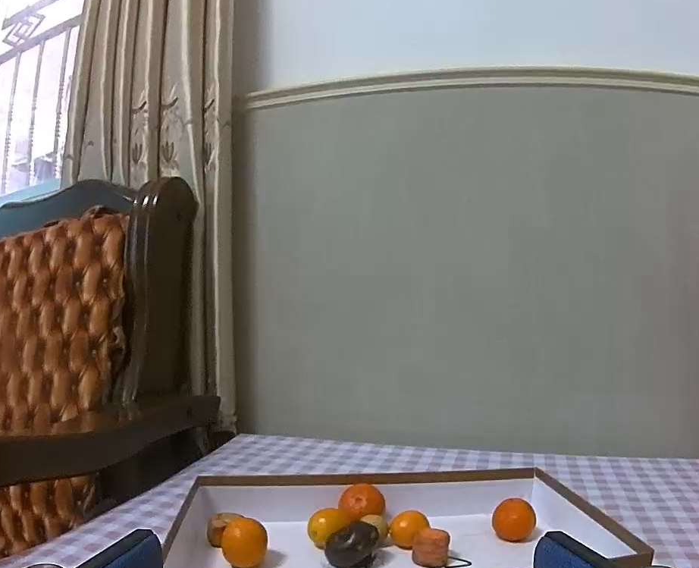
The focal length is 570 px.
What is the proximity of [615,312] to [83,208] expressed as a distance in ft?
2.71

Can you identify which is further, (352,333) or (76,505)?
(352,333)

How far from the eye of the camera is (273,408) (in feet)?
2.87

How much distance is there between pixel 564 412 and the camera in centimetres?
74.6

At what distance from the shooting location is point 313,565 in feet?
1.28

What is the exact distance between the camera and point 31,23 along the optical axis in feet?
4.62

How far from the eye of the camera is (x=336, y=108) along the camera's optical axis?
34.16 inches

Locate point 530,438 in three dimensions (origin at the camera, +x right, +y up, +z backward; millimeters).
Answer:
(260, -214, -758)

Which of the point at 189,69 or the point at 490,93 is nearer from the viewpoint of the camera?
the point at 490,93

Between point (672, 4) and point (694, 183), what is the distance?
31.8 centimetres

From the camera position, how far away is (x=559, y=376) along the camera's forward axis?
2.463 ft

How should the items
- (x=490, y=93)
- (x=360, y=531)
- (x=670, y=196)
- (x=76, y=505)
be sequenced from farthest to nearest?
(x=490, y=93) → (x=670, y=196) → (x=76, y=505) → (x=360, y=531)

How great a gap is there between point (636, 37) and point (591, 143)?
218 millimetres

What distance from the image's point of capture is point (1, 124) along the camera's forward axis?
1.36 meters

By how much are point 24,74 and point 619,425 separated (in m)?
1.69

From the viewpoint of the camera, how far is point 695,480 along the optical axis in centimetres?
56.4

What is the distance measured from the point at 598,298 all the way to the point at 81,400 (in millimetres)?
725

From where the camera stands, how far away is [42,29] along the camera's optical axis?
4.553ft

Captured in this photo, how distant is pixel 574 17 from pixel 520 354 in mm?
544

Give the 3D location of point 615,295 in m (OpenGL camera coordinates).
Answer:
(0.371, -0.003, -0.733)

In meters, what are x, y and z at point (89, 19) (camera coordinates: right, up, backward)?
(-0.476, 0.523, -0.906)

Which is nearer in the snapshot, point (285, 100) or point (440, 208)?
point (440, 208)

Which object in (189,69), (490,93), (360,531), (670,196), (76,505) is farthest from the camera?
(189,69)
